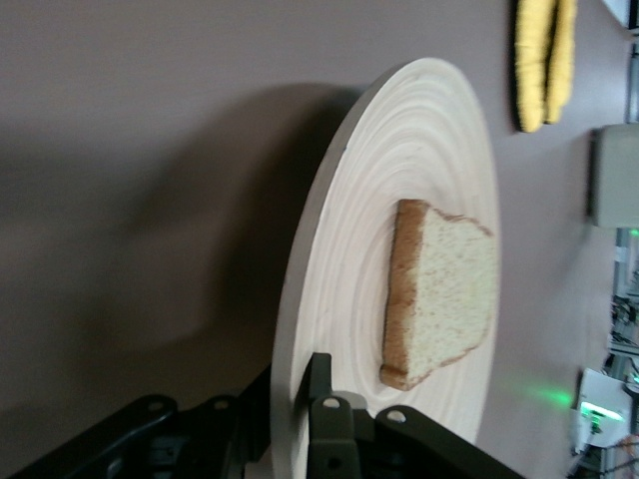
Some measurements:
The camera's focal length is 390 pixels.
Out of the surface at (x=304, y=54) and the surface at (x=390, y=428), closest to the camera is the surface at (x=390, y=428).
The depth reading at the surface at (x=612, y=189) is 0.921 m.
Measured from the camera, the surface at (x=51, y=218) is 0.128 m away.
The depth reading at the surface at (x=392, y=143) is 0.204 m.
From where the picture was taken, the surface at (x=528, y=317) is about 0.590 m away.
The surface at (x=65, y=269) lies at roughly 0.132 m from the camera.
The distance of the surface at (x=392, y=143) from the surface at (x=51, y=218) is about 0.155 m.
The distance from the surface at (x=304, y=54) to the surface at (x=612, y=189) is 1.004 m.
